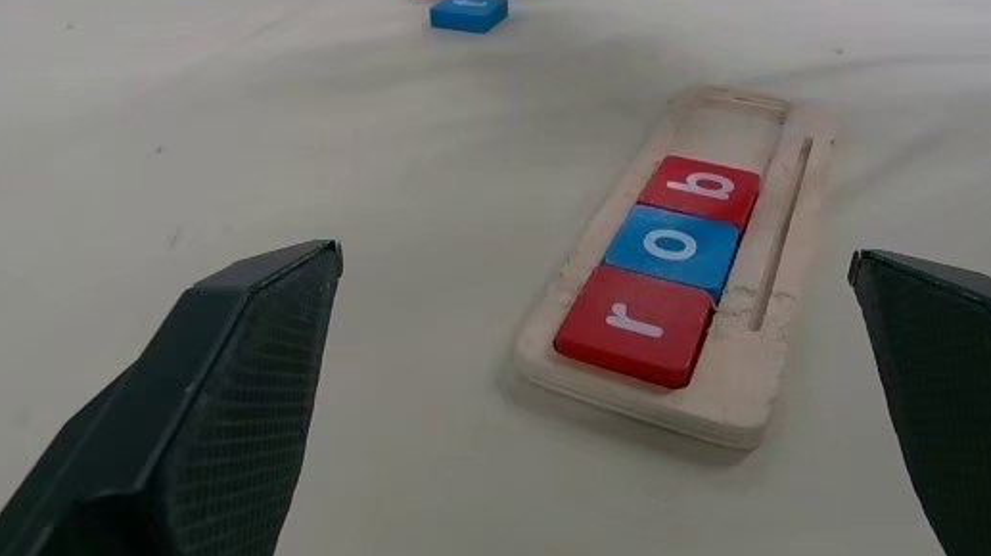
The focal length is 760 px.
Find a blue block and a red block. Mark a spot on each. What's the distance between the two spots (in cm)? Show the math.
Blue block: at (662, 244), depth ≈ 20.5 cm
Red block: at (631, 324), depth ≈ 17.4 cm
Difference across the image ≈ 2.1 cm
Depth difference = 20.5 - 17.4 = 3.1 cm
Straight-line distance = √(difference across the image² + depth difference²) = √(2.1² + 3.1²) = 3.7 cm
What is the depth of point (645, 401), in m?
0.160
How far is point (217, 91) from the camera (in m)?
0.316
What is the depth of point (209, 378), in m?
0.064
